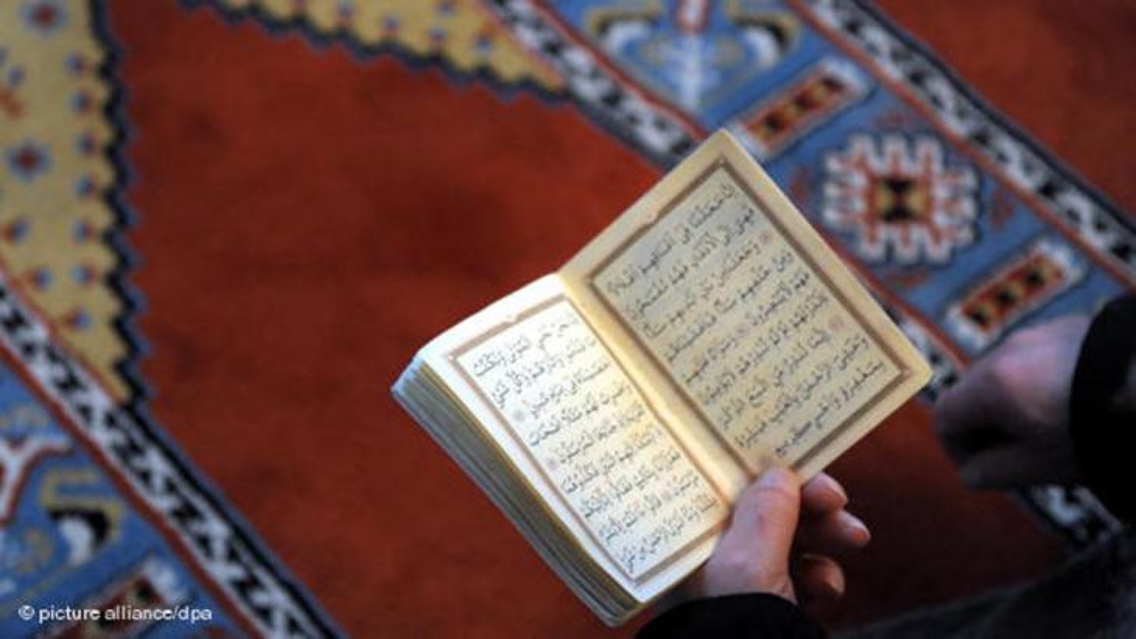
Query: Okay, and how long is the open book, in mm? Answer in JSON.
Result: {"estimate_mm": 155}
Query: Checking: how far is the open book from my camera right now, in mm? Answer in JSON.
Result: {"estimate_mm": 653}
